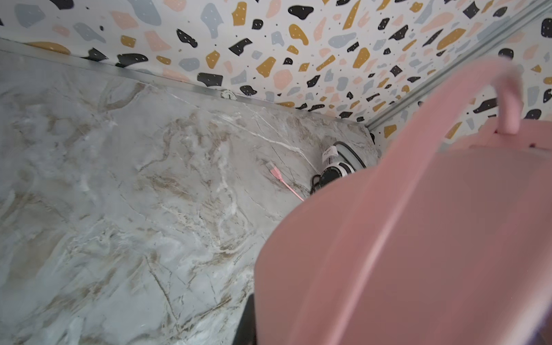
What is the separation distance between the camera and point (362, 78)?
67.0cm

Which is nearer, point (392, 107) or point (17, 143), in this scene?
point (17, 143)

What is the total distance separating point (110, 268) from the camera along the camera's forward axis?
0.932 feet

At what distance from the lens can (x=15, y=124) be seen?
28.7 centimetres

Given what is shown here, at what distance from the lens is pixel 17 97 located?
0.979 feet

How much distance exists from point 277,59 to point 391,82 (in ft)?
1.354

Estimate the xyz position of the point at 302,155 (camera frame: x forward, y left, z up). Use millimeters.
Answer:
(593, -66, 39)

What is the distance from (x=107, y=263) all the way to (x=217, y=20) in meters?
0.389

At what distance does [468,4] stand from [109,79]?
0.759 metres

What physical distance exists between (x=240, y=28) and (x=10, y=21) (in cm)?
32.4

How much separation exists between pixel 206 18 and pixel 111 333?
445mm

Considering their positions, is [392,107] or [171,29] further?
[392,107]

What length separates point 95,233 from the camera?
28.9cm

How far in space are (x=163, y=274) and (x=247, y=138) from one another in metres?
0.293

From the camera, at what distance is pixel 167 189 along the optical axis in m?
0.363

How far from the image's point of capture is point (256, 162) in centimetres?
49.4

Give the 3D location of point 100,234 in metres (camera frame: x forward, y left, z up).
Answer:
(0.292, 0.226, -0.075)

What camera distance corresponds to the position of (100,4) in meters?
0.331

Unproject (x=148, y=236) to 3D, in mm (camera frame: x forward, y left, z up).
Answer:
(322, 181, -85)

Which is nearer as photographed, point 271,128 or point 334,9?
point 334,9

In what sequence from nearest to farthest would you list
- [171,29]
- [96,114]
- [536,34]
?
1. [96,114]
2. [171,29]
3. [536,34]

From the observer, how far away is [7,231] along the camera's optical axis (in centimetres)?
24.5

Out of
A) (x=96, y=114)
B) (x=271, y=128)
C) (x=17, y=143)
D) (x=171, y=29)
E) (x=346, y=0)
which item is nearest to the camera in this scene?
(x=17, y=143)
